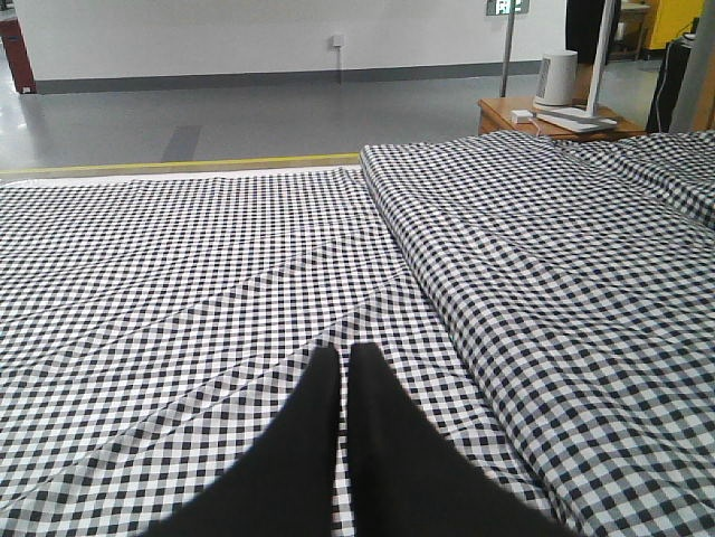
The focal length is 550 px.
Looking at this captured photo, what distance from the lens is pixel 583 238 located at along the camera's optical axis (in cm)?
91.9

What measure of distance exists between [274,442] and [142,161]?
3.304 meters

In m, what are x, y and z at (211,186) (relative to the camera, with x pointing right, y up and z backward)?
(-0.339, 0.152, -1.404)

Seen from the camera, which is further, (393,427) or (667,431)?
(667,431)

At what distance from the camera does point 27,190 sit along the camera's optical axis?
1386mm

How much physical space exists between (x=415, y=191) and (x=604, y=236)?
0.381 m

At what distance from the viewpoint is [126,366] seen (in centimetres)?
79.3

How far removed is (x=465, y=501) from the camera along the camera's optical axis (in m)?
0.063

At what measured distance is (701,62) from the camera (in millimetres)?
1751

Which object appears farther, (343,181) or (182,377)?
(343,181)

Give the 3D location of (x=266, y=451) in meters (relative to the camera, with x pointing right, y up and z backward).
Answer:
(-0.011, -0.029, -0.077)

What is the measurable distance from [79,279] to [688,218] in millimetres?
1093

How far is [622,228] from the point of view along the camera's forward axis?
0.942 m

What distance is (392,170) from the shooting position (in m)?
1.271

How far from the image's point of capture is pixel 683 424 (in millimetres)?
565

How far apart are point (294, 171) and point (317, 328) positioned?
2.310 ft

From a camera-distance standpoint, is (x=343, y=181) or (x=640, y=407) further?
(x=343, y=181)

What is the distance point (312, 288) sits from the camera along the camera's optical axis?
963 millimetres

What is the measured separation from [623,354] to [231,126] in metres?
3.346

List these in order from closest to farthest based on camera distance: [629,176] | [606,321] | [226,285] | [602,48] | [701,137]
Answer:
[606,321] < [226,285] < [629,176] < [701,137] < [602,48]

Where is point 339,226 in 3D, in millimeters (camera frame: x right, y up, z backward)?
(-12, 41, -1172)

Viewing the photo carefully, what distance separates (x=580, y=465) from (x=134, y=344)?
24.64 inches

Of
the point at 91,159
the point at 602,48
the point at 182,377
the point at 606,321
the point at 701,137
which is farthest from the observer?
the point at 91,159
